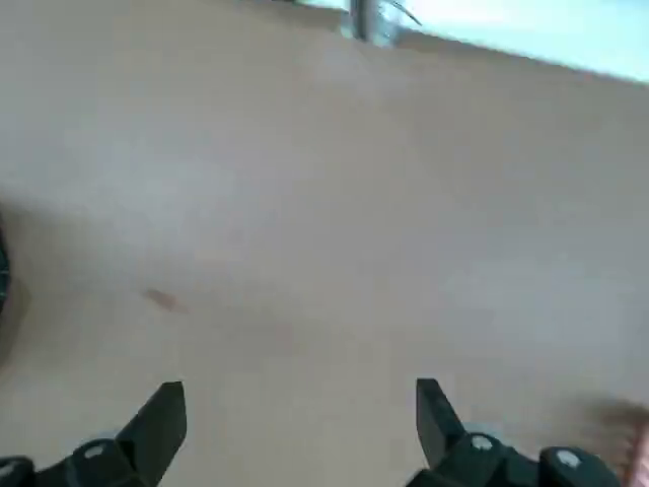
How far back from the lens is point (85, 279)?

23.1 inches.

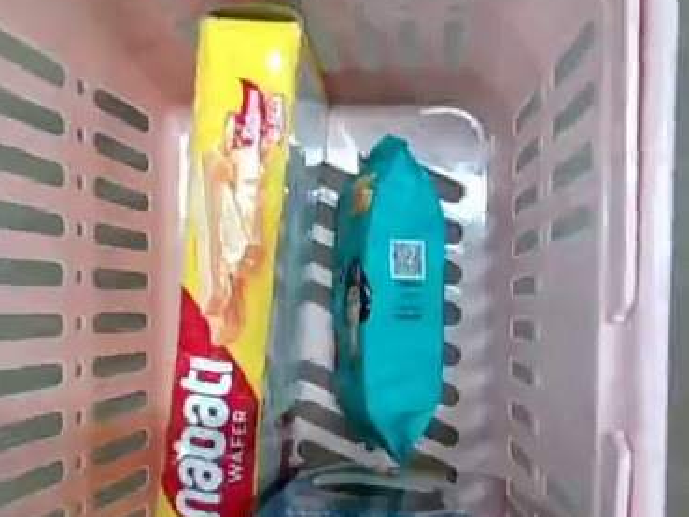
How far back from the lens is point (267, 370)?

9.5 inches.

